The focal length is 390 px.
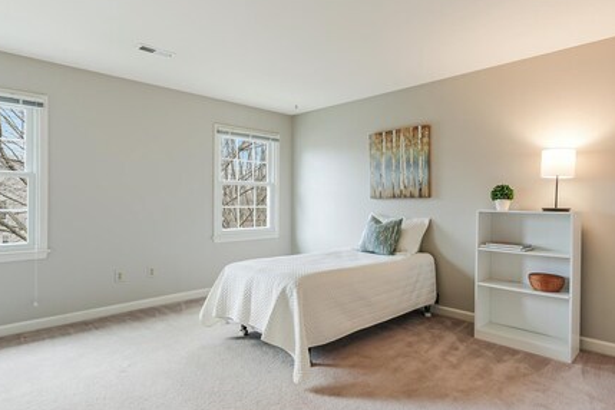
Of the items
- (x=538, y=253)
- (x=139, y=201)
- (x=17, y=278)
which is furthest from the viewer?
(x=139, y=201)

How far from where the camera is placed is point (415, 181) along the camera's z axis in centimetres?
413

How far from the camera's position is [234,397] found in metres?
2.32

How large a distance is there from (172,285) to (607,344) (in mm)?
4157

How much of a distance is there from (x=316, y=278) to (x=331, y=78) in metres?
2.16

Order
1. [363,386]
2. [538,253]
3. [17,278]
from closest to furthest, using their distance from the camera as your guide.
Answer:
[363,386], [538,253], [17,278]

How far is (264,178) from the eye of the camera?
541 centimetres

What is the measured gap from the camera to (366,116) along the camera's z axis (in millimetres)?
4641

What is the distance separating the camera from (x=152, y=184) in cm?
431

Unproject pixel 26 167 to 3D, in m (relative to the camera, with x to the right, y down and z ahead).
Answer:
(-2.51, -0.33, 3.61)

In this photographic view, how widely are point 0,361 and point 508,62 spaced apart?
472cm

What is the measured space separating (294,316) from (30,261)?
8.42 ft

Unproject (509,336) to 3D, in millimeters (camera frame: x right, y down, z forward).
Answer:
(1651, 1070, 3047)

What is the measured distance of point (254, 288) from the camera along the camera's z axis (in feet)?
9.81

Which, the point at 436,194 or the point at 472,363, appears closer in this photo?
the point at 472,363

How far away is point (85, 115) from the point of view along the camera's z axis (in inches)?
152

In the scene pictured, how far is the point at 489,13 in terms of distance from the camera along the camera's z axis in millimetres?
2574

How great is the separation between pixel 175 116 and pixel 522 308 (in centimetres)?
404

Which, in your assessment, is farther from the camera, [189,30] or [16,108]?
[16,108]

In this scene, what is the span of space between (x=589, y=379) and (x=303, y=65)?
3.31 m

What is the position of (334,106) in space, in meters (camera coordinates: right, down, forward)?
(0.36, -1.26, 5.01)

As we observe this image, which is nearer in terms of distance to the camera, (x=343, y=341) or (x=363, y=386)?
(x=363, y=386)

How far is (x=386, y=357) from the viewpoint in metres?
2.87
